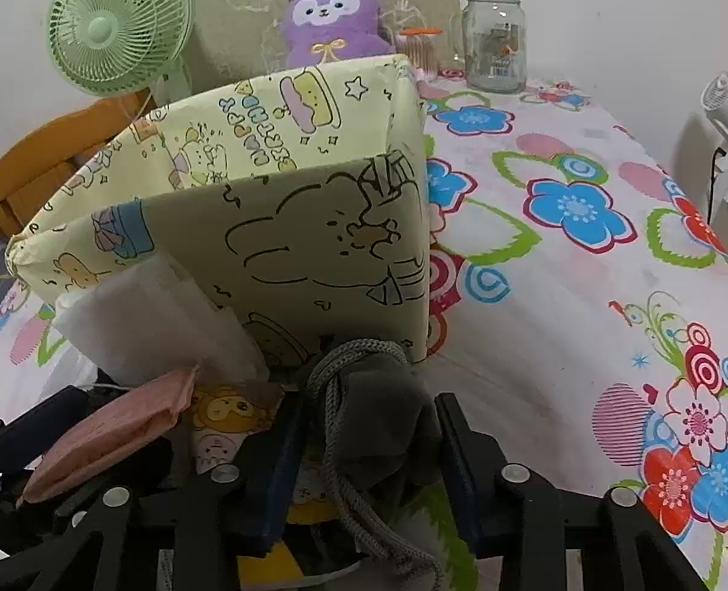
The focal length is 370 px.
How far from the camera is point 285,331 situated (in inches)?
5.58

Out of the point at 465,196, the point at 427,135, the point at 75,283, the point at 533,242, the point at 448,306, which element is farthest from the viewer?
the point at 427,135

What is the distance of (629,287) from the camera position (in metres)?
0.168

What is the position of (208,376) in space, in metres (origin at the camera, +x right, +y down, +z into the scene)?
(-0.057, 0.029, 0.126)

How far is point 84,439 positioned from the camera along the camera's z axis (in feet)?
0.281

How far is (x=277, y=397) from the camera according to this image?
13.0 centimetres

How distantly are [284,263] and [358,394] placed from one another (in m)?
0.046

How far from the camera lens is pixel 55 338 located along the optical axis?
22.3 cm

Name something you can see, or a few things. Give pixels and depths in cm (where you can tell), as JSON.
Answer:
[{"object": "glass jar", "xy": [495, 39]}, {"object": "grey drawstring pouch", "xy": [372, 397], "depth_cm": 9.5}, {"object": "yellow cartoon tissue pack", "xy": [221, 414], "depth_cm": 11.4}, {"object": "tablecloth", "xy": [583, 288], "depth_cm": 17.4}]

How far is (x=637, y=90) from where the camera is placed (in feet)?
1.460

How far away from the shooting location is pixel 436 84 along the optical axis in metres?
0.439

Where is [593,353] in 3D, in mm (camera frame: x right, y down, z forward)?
(107, 26, 148)

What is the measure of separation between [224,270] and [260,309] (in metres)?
0.022

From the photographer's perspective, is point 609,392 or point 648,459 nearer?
point 648,459

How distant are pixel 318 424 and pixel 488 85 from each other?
446mm

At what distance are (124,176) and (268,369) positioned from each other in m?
0.169

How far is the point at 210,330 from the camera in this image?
0.409 feet

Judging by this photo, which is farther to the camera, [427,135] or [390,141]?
[427,135]
